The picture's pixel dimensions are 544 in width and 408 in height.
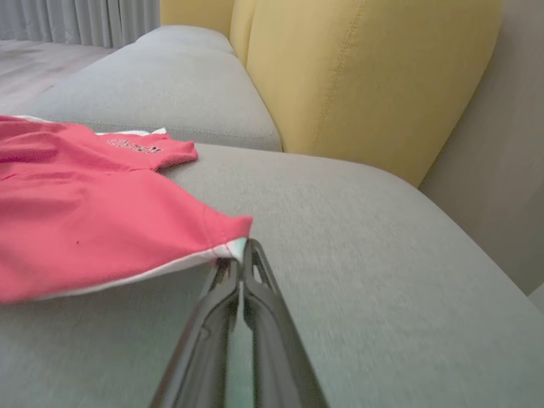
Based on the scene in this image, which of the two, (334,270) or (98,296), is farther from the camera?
(334,270)

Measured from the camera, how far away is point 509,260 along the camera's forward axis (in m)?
0.593

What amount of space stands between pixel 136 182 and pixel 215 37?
80.59 inches

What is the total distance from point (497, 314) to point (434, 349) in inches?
3.72

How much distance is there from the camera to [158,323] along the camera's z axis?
16.5 centimetres

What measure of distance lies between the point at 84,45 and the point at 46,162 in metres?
3.786

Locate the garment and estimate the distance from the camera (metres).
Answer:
(17, 226), 0.168 metres

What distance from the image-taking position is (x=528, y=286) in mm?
667

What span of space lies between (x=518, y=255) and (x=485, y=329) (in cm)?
47.2

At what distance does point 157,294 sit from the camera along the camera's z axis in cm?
18.0

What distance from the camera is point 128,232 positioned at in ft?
0.524

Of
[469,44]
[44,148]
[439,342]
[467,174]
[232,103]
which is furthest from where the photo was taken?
[232,103]

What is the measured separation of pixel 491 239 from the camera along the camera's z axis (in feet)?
1.843

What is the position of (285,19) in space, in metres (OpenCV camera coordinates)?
(0.035, -0.495, 0.792)

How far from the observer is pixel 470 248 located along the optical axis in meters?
0.340

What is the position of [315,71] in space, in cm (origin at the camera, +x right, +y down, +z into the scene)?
(8.0, -25.0, 55.9)

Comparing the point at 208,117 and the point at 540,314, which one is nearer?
the point at 540,314

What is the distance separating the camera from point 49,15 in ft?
9.205
